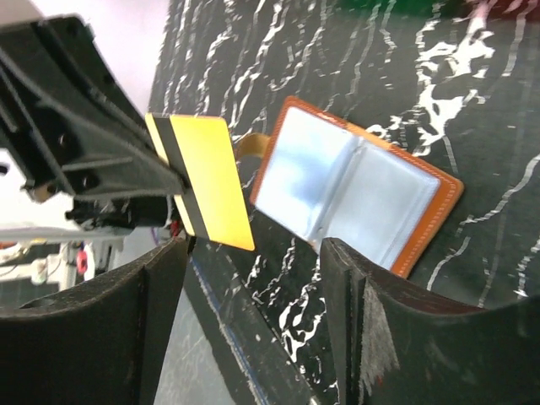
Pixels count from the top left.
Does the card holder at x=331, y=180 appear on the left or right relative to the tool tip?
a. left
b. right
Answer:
b
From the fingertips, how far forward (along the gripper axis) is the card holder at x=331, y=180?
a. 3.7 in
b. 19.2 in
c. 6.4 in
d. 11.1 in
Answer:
a
